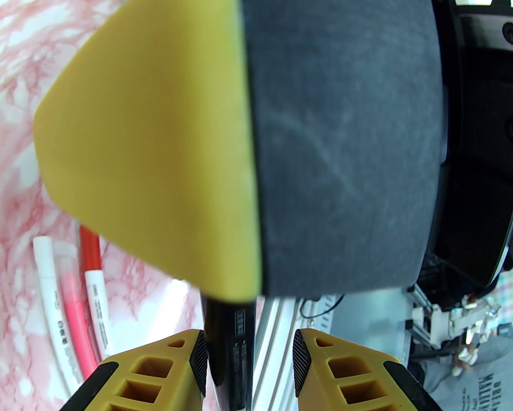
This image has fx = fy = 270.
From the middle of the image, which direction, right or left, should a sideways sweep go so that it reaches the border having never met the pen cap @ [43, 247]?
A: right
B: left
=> A
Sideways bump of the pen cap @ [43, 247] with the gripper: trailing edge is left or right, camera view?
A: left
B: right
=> B
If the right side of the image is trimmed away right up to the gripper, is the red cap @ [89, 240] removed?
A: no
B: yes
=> A
